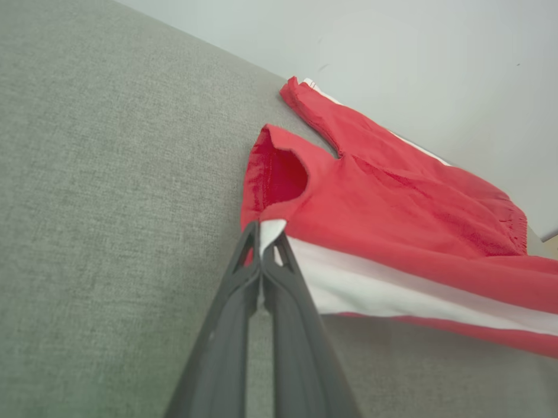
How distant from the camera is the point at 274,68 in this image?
1.852 ft

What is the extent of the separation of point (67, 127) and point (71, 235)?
70mm

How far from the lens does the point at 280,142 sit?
21.2 cm

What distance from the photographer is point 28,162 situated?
12.8cm

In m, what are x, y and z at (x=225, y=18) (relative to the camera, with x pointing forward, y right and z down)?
(0.492, -0.091, -0.326)

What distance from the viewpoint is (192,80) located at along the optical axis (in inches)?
9.80

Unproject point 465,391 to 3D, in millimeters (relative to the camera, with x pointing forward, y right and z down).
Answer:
(192, 127, 124)

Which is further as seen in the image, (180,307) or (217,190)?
(217,190)

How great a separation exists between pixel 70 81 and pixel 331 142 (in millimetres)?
226

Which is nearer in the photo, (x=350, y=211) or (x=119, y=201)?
(x=119, y=201)

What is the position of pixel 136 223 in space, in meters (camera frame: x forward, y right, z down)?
(0.138, -0.071, 0.007)

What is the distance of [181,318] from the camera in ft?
0.41

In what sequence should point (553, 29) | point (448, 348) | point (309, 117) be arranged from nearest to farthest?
point (448, 348)
point (309, 117)
point (553, 29)

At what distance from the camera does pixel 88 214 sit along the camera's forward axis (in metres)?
0.13

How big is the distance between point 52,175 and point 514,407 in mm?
333

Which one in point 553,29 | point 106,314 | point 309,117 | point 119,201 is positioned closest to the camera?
point 106,314

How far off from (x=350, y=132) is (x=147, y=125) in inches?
8.39

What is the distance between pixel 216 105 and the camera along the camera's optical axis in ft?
0.78

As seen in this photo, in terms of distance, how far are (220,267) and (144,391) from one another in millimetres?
63

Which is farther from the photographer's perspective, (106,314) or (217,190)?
(217,190)

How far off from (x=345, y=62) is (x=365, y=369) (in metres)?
0.57

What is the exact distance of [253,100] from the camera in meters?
0.28

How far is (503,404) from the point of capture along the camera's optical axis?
7.98 inches
